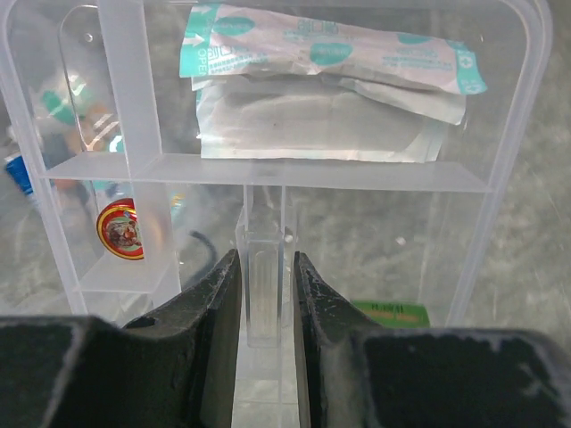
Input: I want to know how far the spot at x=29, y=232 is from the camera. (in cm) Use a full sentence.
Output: The spot at x=29, y=232 has a depth from the camera of 36.5 centimeters.
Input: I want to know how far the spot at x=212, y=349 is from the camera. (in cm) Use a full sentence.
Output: The spot at x=212, y=349 has a depth from the camera of 8.1 centimeters.
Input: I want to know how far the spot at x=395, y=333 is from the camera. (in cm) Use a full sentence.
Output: The spot at x=395, y=333 has a depth from the camera of 3.3 centimeters.
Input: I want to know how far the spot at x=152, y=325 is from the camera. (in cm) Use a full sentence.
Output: The spot at x=152, y=325 has a depth from the camera of 7.2 centimeters.
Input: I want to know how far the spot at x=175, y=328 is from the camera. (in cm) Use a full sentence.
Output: The spot at x=175, y=328 has a depth from the camera of 6.9 centimeters.
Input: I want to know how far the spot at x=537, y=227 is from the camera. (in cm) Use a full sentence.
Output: The spot at x=537, y=227 has a depth from the camera of 34.5 centimeters.
